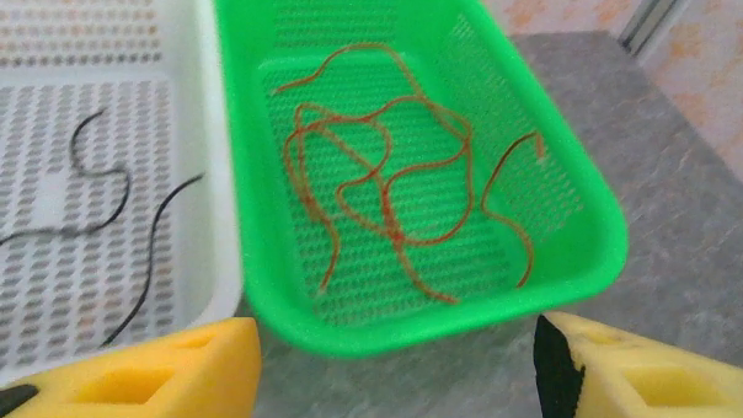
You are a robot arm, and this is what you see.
In the pointing direction, the distance still to close between the jaws and the green basket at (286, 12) is 432 mm.
The lateral offset of the green basket from the gripper fingertips is 110 mm to the left.
